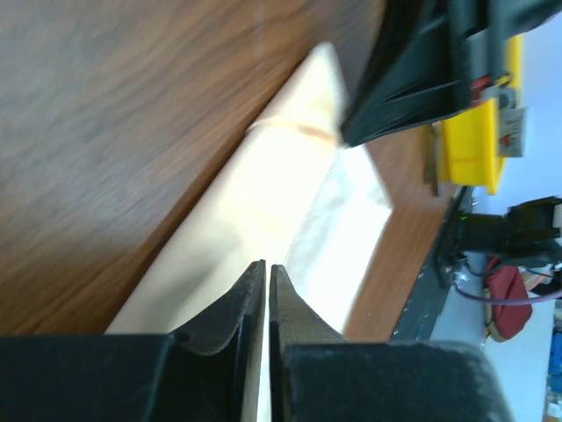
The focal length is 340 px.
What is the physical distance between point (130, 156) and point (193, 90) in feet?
0.148

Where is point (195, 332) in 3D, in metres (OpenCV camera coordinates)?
(-0.020, 0.026, 0.075)

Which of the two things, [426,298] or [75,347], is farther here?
[426,298]

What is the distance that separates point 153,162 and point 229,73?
6.4cm

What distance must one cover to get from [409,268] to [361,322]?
125 mm

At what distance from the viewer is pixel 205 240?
0.167 m

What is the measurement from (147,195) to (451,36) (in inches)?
7.39

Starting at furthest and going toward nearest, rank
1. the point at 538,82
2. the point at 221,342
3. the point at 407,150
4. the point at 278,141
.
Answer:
the point at 538,82
the point at 407,150
the point at 278,141
the point at 221,342

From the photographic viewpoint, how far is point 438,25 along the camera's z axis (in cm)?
19.4

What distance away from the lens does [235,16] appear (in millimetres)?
176

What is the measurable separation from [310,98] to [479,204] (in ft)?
1.986

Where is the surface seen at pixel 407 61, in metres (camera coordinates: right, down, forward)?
(0.074, -0.093, 0.208)

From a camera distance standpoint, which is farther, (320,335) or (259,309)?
(259,309)

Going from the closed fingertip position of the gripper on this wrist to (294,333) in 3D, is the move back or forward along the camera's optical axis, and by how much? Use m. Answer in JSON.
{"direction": "back", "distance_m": 0.072}

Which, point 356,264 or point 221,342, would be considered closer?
point 221,342

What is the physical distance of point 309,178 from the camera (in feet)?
0.730

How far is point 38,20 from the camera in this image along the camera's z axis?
0.113 m

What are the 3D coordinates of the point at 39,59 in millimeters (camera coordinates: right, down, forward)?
(-83, -52, 113)

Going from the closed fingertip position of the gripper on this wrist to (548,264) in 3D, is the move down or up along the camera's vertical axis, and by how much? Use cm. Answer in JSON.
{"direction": "down", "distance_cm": 4.2}

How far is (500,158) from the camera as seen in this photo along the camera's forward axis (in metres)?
0.521

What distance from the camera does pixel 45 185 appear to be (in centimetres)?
11.8

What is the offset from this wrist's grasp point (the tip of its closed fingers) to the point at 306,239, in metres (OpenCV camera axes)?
(0.022, -0.007, 0.090)

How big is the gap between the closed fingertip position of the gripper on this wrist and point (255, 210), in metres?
0.049

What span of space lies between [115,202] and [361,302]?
245 millimetres

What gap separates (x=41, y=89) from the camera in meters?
0.115

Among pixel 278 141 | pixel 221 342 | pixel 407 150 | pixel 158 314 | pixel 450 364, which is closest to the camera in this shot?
pixel 450 364

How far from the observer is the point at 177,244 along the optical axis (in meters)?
0.160
